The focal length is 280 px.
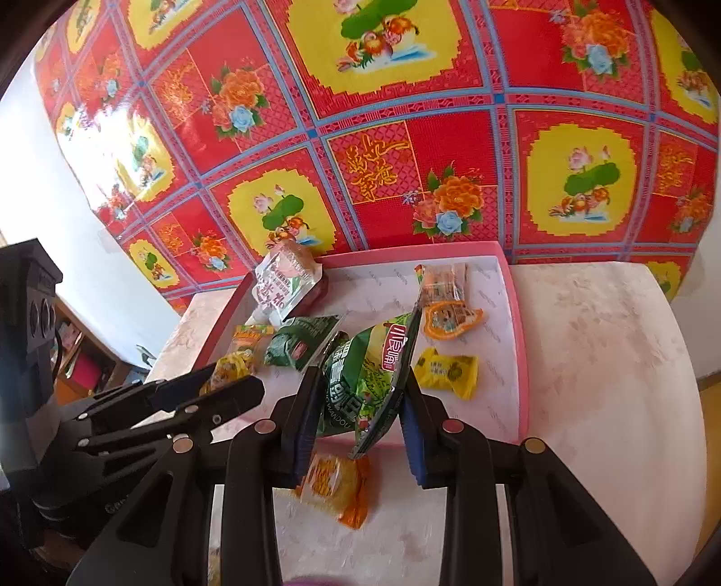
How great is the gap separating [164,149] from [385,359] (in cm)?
31.4

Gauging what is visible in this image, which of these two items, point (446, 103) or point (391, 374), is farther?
point (446, 103)

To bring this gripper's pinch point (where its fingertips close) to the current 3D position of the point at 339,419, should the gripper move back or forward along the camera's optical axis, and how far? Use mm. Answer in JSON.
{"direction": "back", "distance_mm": 30}

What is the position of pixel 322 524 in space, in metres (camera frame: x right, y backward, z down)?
(-0.026, -0.137, 0.147)

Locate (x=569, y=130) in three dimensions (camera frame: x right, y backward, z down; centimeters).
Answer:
(15.7, -13.3, -13.0)

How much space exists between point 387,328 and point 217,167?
0.813 feet

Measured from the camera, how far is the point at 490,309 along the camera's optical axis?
8.32 inches

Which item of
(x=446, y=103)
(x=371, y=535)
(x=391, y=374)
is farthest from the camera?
(x=446, y=103)

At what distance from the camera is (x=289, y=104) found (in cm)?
17.5

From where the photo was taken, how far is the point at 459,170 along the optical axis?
193 millimetres

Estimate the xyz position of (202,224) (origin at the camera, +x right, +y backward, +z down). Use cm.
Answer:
(-19.5, -29.0, -9.5)

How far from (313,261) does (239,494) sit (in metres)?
0.24

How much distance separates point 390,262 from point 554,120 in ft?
0.66

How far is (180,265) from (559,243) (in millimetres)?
496

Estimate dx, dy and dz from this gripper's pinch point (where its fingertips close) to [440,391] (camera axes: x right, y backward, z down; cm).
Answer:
(5.4, -5.2, 2.6)

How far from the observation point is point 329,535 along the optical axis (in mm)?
131

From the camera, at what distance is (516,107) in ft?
0.45

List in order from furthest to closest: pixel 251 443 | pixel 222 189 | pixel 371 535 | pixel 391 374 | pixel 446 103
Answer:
pixel 222 189 → pixel 446 103 → pixel 371 535 → pixel 391 374 → pixel 251 443

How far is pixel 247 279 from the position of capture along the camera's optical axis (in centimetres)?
31.3

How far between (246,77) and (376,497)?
32.5 centimetres

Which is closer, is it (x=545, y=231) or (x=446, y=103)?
(x=446, y=103)

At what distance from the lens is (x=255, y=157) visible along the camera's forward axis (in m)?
0.22

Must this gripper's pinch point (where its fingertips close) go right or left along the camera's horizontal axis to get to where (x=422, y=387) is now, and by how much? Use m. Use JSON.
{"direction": "right", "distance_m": 0.042}

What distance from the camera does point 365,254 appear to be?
0.884ft

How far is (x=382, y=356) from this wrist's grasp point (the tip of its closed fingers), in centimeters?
3.8

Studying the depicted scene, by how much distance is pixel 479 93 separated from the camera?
5.51 inches
